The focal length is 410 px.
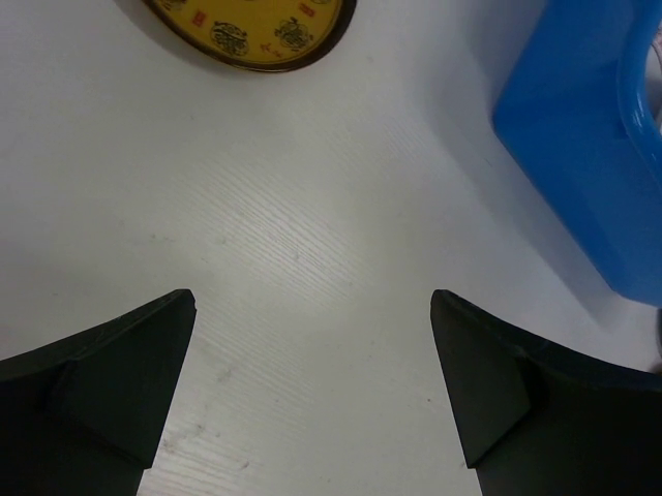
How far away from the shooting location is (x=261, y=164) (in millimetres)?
253

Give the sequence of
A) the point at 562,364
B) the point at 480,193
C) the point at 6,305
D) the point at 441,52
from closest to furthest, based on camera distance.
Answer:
the point at 562,364 → the point at 6,305 → the point at 441,52 → the point at 480,193

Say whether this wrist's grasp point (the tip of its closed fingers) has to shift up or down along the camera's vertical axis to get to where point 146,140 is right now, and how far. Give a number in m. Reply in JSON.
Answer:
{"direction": "up", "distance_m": 0.078}

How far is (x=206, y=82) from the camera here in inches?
9.18

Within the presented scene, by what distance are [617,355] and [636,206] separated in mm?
281

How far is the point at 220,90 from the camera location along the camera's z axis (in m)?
0.238

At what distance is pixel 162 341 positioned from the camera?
0.119 m

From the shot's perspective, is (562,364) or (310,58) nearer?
(562,364)

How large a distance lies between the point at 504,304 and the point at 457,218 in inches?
4.13

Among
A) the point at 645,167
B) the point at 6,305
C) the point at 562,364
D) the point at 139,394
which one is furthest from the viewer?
the point at 645,167

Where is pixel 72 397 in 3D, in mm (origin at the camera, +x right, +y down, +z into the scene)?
(-50, 28, 77)

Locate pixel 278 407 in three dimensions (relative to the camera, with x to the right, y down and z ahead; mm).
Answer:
(-37, 103, 270)

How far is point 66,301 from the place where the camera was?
0.205 metres

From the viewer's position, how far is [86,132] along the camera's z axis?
20.5 centimetres

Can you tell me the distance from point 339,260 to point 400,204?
6.9 cm

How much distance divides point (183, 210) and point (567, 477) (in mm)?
215

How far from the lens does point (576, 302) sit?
452mm

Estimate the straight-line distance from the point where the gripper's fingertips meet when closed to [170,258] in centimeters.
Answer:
11.9

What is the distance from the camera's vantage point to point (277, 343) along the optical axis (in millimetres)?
267

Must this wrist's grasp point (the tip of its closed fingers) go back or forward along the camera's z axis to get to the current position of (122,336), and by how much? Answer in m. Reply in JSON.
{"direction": "back", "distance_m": 0.053}

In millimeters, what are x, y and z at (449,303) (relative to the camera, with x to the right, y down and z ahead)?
(37, 16, 128)

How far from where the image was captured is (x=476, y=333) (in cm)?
10.5

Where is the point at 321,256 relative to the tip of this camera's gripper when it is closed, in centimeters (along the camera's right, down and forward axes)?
(-0.3, -1.4, 13.0)

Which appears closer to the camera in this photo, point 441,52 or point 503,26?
point 441,52

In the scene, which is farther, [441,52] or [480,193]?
[480,193]

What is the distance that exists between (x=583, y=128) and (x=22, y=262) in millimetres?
356
